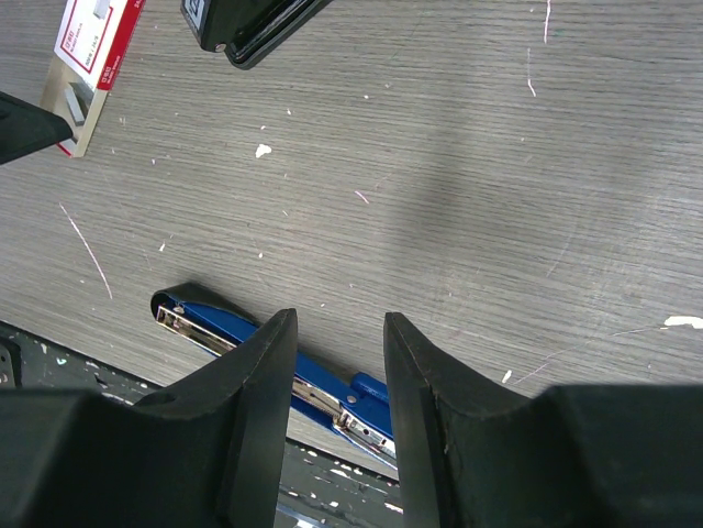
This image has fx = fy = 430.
What distance separates the point at (x=208, y=378) from the camera, in meters? 0.086 m.
I'm trying to figure out if the point at (x=17, y=130) or the point at (x=550, y=141) is closer to the camera. Which? The point at (x=550, y=141).
Where along the depth axis is the point at (x=186, y=320), counting from the camera, in meters? 0.267 m.
